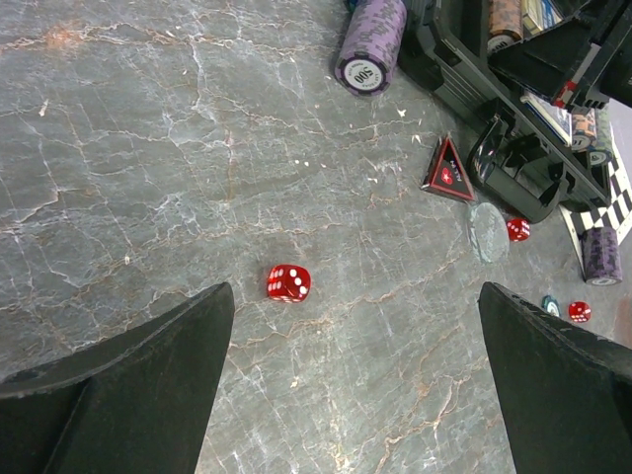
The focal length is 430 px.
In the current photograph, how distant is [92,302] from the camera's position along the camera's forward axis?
0.189 meters

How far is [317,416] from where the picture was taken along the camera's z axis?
0.785ft

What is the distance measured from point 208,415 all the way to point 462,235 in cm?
28.9

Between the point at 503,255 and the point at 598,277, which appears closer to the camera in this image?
the point at 503,255

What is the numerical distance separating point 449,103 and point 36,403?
14.72 inches

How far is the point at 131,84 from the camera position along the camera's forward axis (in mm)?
219

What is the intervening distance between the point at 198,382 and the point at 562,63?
1.164 feet

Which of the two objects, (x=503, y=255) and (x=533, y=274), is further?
(x=533, y=274)

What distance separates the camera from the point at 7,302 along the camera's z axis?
0.566 ft

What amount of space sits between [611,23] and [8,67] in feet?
1.175

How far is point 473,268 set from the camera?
361 mm

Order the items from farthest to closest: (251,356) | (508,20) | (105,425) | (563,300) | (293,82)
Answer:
(563,300)
(508,20)
(293,82)
(251,356)
(105,425)

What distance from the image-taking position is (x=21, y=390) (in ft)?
0.214

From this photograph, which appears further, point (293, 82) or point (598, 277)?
point (598, 277)

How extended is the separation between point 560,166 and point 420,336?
0.816 ft

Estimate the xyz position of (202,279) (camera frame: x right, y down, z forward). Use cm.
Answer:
(-5.5, 2.1, 21.8)

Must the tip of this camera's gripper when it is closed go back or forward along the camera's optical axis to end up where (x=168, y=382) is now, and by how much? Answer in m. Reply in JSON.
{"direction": "back", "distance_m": 0.047}

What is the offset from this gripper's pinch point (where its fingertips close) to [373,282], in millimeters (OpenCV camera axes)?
(25, 12, 138)

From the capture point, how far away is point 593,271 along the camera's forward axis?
496 millimetres

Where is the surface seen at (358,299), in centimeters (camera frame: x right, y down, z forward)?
(2.8, 4.1, 27.6)

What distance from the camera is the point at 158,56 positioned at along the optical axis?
0.755 feet

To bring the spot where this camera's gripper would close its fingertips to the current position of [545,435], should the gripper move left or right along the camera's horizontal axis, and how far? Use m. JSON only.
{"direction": "right", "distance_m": 0.038}

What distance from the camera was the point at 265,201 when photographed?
250mm

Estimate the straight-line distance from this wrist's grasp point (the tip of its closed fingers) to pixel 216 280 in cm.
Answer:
9.8

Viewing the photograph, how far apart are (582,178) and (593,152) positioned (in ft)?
0.196

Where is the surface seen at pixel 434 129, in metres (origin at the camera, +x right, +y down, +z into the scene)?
(0.104, -0.095, 0.368)

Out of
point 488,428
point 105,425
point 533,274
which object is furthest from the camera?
point 533,274
